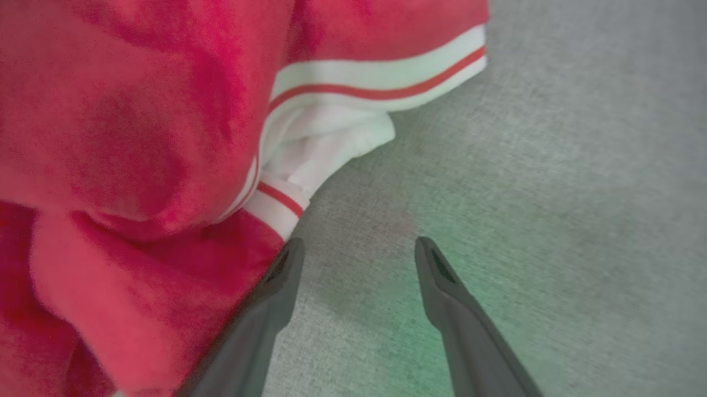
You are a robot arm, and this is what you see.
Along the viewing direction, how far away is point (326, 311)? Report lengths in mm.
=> 126 mm
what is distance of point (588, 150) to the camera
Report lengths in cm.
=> 12.2 cm
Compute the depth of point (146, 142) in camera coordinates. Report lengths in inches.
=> 2.5 in
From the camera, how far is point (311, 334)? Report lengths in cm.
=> 12.7 cm
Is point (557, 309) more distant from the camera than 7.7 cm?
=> Yes
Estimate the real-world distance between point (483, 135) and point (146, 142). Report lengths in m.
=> 0.124 m
